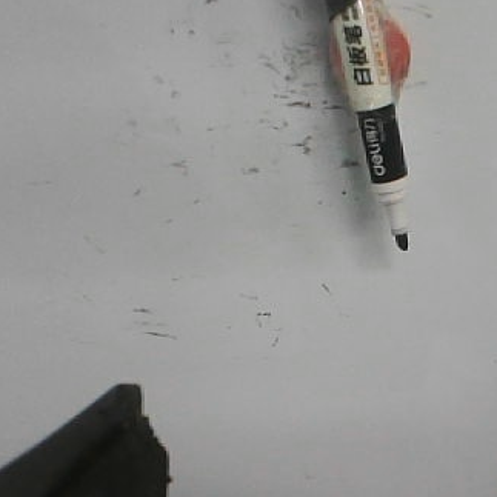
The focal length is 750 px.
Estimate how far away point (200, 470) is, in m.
0.365
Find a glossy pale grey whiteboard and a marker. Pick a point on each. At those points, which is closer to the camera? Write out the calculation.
Glossy pale grey whiteboard: at (103, 194), depth ≈ 30.7 cm
Marker: at (357, 14), depth ≈ 25.6 cm
Compare the depths: 25.6 < 30.7
Closer to the camera: marker
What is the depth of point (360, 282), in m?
0.326
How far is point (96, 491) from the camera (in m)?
0.090
